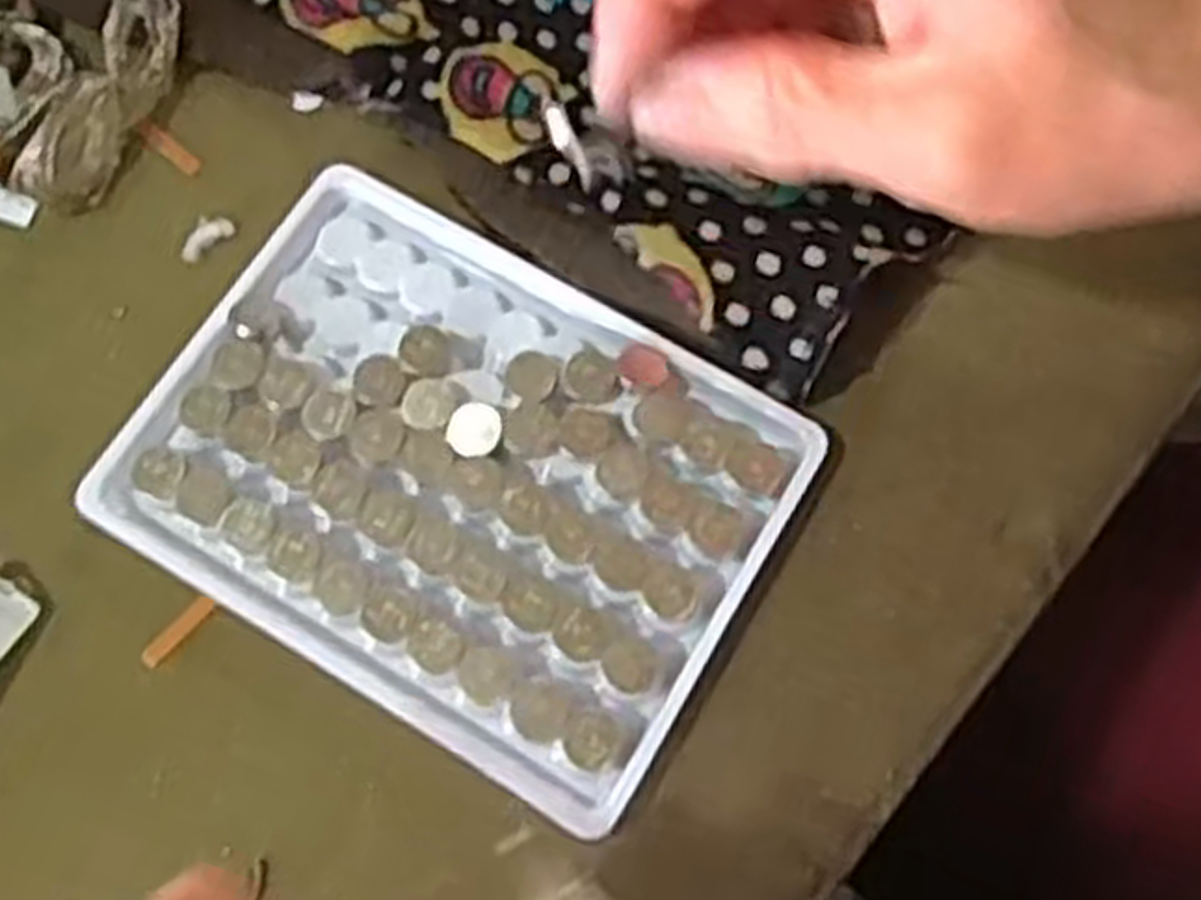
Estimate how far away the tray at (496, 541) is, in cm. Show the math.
Opposite edges: (206, 313), (720, 646)
True span ≈ 12.8 cm
Span in pixels = √((720 − 206)² + (646 − 313)²) = 612 px
Focal length ≈ 1390 px
Depth = focal length × true span ÷ span in pixels = 1390 × 12.8 ÷ 612 = 29.1 cm
